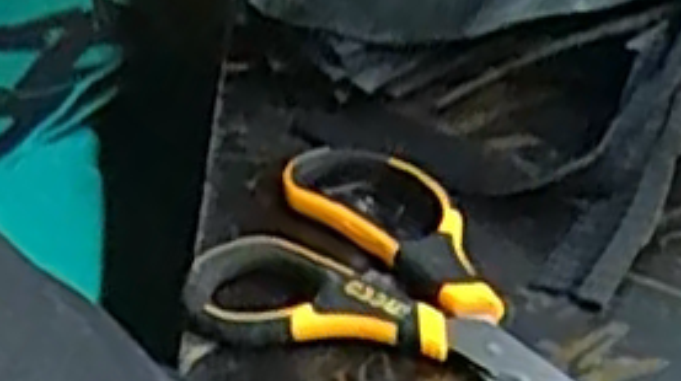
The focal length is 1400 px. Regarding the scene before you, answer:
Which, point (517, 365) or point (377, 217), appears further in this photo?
point (377, 217)

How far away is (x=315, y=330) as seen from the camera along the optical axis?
0.47 m

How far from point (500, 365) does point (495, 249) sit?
6.9 centimetres

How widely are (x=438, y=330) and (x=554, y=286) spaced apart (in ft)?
0.17

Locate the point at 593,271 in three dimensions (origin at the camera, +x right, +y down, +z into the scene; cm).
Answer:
(8.8, 2.8, 48.3)

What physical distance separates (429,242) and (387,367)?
0.06 m

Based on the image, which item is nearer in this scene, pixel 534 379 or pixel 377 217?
pixel 534 379

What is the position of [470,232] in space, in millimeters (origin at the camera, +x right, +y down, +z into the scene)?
(48, 15, 515)

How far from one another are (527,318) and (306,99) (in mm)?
163

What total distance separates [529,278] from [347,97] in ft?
0.43

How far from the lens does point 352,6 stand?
59.4 cm

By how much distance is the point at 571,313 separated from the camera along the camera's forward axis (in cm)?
46.9

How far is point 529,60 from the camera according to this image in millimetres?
553

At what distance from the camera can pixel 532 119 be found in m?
0.56

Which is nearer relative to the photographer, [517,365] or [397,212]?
[517,365]

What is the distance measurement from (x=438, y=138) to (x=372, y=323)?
0.413ft

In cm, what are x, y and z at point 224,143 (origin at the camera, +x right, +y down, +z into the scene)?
(-4.7, -1.9, 57.9)

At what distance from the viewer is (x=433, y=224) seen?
1.671 feet

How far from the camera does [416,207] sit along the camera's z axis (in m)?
0.52

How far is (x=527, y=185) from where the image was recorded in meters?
0.52

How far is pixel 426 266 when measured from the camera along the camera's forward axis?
0.49 m
